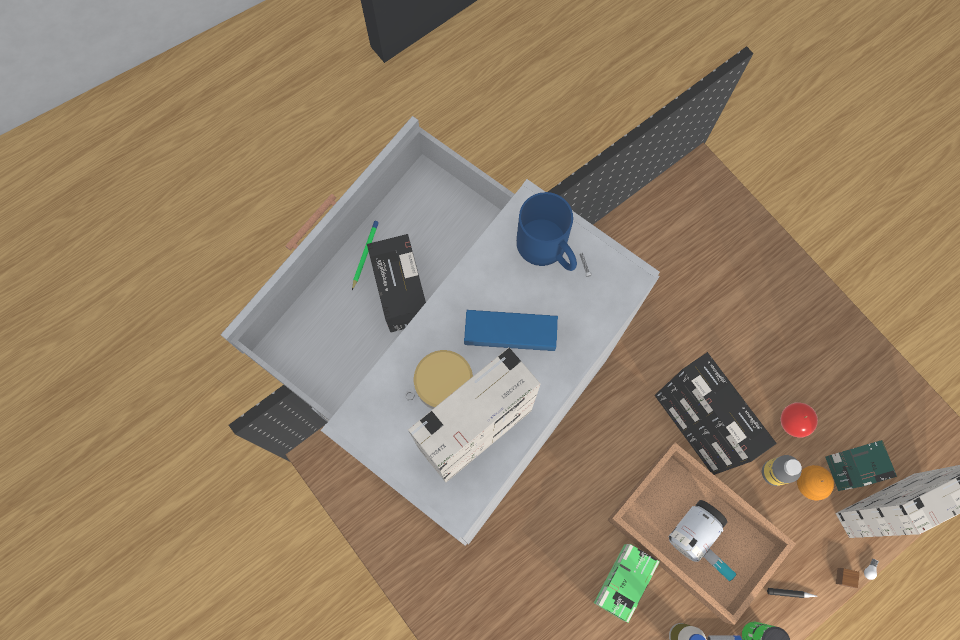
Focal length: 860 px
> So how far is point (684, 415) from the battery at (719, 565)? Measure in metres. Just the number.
0.31
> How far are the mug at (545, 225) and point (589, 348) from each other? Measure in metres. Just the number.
0.20
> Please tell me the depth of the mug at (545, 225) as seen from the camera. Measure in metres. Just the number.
1.32
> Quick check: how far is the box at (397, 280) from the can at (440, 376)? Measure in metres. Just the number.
0.19
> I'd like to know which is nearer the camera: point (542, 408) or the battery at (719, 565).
point (542, 408)
